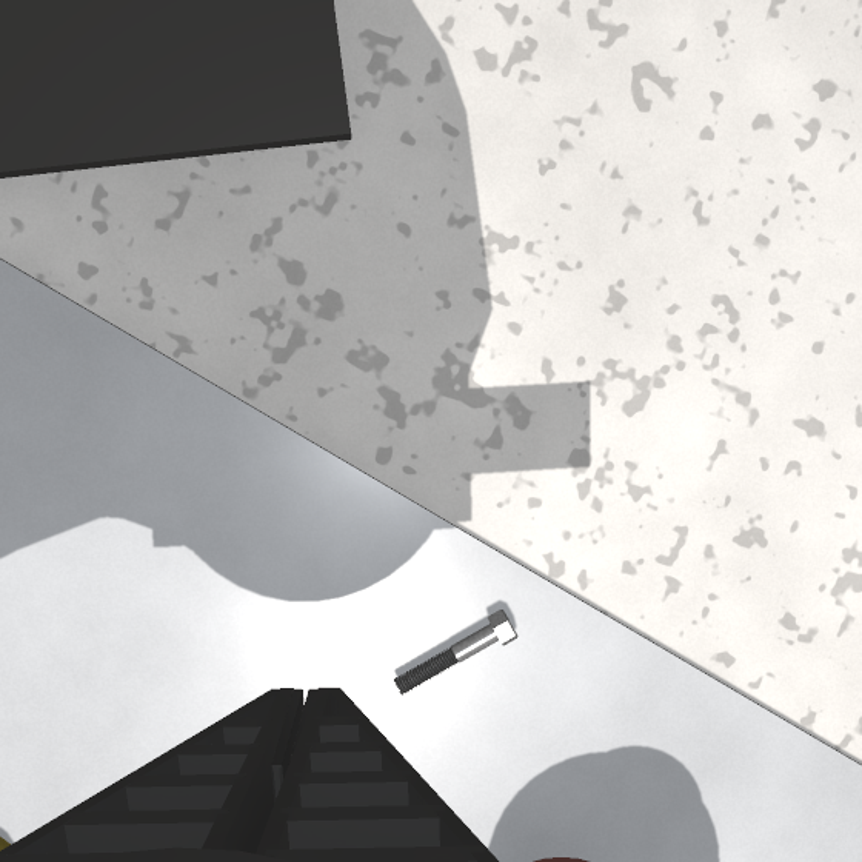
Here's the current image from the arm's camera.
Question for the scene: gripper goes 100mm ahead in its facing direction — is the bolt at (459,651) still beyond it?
no
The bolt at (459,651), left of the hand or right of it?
right
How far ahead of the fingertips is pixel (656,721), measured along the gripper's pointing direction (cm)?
7.0cm
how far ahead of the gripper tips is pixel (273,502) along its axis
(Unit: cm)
7.5cm
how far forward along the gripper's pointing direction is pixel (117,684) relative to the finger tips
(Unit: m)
0.063m
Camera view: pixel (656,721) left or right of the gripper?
right
